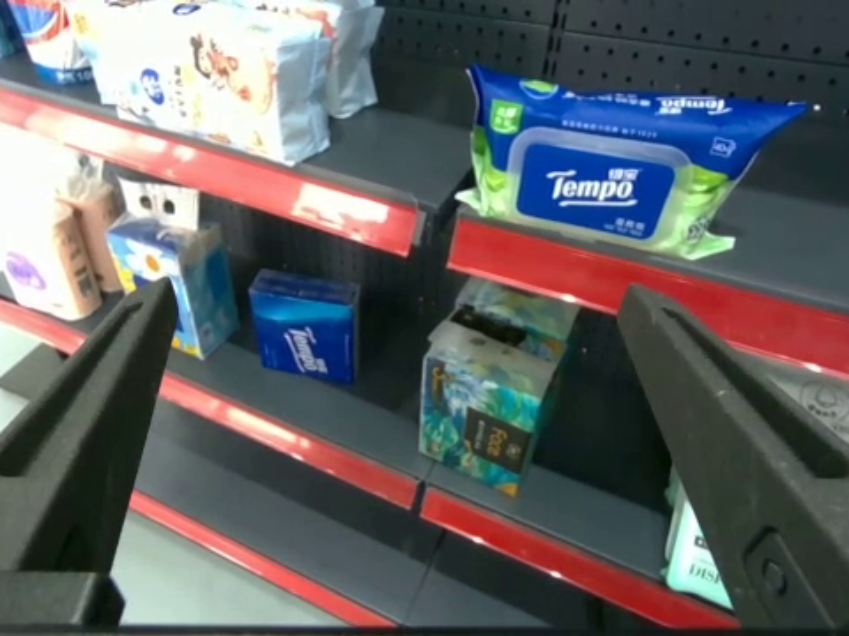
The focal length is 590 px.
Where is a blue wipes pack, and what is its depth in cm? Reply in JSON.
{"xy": [625, 159], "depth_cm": 38.3}
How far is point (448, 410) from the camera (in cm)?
69.3
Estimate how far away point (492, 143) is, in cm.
42.4
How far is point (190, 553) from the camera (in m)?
1.274
